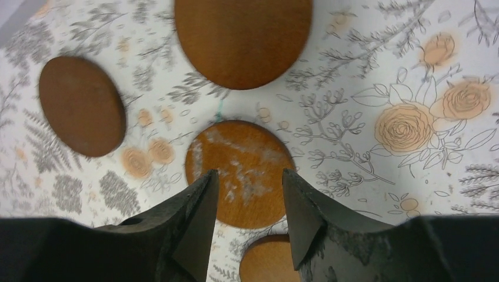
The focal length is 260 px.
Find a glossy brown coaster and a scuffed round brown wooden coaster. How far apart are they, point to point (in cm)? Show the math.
Glossy brown coaster: pixel (243, 37), depth: about 19.1 cm
Scuffed round brown wooden coaster: pixel (80, 100), depth: about 26.1 cm
Offset across the image: about 17.5 cm
Depth offset = 26.1 - 19.1 = 7.0 cm
Total distance = sqrt(offset across the image^2 + depth offset^2) = sqrt(17.5^2 + 7.0^2) = 18.8 cm
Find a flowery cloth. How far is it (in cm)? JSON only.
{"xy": [380, 108], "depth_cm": 18.9}
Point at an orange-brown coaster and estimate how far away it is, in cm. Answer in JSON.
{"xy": [265, 267], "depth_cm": 26.3}
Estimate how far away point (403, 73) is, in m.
0.18
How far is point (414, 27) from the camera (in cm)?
16.6
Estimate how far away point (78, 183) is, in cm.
32.5
